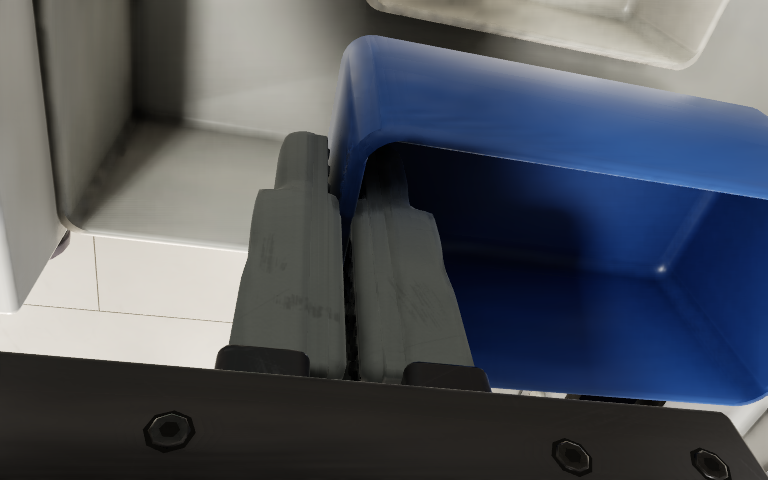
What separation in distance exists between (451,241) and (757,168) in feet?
0.294

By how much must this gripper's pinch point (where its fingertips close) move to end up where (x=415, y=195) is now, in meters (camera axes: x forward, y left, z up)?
(0.032, -0.022, 0.000)

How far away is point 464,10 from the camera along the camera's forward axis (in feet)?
0.715

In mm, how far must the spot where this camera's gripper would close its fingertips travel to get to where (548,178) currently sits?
72

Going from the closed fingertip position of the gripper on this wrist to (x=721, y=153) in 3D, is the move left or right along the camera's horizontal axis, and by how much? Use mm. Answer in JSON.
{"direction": "right", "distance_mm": 90}

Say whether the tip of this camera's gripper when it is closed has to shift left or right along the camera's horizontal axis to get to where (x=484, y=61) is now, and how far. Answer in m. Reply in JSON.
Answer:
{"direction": "right", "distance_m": 0.039}

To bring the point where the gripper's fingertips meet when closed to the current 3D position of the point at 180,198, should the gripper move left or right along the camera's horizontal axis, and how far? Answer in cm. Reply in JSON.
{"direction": "left", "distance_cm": 6.7}

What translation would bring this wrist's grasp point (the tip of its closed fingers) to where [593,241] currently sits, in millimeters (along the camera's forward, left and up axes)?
(50, -84, -14)

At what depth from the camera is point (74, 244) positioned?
1166 millimetres

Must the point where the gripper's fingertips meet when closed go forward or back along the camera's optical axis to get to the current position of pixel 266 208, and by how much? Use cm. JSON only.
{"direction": "back", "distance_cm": 4.1}

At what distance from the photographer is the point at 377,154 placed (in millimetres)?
139

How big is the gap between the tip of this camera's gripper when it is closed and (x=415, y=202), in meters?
0.041

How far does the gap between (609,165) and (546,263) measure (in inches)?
3.50

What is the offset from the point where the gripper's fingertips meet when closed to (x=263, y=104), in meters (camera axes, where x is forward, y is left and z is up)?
(0.128, 0.044, 0.050)

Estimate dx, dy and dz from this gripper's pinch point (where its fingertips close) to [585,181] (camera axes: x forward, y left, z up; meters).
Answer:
(0.035, -0.076, 0.005)

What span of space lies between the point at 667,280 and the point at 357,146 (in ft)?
0.482

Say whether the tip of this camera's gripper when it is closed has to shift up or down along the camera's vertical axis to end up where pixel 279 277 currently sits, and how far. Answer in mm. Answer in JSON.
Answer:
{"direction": "down", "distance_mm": 20}

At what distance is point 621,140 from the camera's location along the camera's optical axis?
12.9cm

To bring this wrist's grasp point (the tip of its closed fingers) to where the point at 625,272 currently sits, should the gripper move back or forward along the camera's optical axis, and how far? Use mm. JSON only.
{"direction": "forward", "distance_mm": 56}

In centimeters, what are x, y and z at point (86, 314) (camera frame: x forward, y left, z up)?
(127.3, 63.8, -16.0)
